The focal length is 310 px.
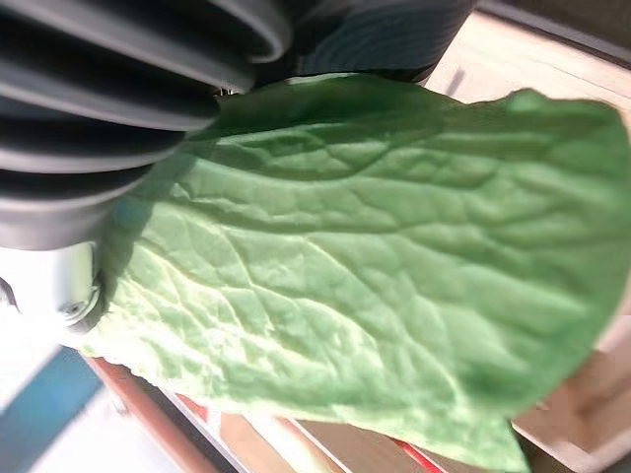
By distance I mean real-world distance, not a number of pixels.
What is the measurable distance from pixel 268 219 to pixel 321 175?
0.054ft

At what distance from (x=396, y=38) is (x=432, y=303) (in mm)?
65

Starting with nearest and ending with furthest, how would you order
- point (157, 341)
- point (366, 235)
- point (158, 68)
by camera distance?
point (158, 68), point (366, 235), point (157, 341)

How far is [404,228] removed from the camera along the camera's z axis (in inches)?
2.66

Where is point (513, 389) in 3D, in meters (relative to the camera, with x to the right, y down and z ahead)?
(0.041, 0.027, 0.061)

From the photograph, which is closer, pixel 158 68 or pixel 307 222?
pixel 158 68

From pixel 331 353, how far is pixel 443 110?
0.201 feet

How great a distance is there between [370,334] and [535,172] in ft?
0.151

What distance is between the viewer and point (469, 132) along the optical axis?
0.066 m

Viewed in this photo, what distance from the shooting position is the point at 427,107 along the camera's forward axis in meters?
0.073

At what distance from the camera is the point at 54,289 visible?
3.39 inches

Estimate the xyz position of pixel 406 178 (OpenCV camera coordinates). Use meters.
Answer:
(0.023, -0.016, 0.068)

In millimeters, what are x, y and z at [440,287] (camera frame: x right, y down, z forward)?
(29, 7, 65)

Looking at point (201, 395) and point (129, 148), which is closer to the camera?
point (129, 148)

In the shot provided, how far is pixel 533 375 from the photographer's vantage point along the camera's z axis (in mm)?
60

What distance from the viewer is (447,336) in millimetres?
64

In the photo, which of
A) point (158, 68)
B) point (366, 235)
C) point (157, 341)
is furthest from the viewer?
point (157, 341)

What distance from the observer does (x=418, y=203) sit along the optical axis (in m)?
0.067

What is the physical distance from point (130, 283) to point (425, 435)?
8.6cm

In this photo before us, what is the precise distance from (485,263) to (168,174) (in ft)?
0.267

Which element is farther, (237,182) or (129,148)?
(237,182)

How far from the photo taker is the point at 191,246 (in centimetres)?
8.3

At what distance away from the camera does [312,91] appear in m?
0.083
